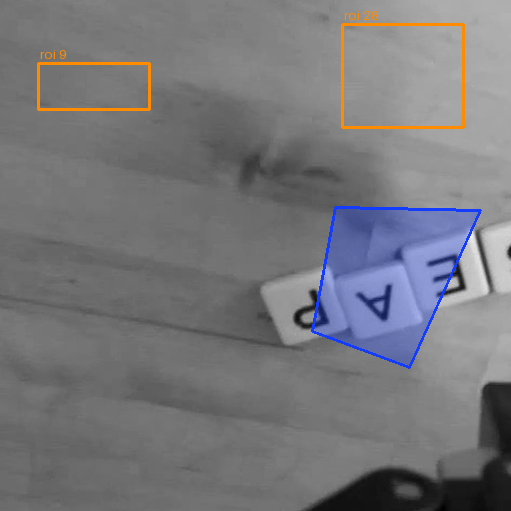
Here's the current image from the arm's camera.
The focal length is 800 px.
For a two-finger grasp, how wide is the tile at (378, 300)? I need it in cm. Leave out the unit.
1.9

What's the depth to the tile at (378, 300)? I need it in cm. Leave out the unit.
20.5

